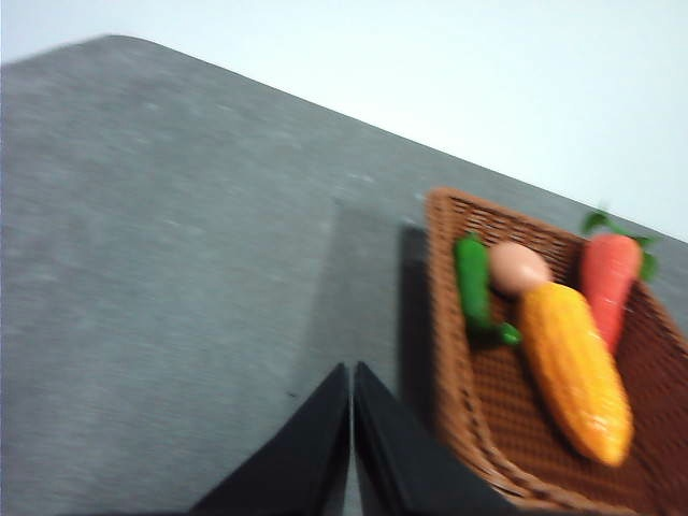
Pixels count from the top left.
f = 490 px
How should I move, left or right, to get my gripper in line with the basket at x=644, y=409?
The answer is right.
What's the forward offset of the basket at x=644, y=409 from the fingertips along the tool axis in cm?
16.5 centimetres ahead.
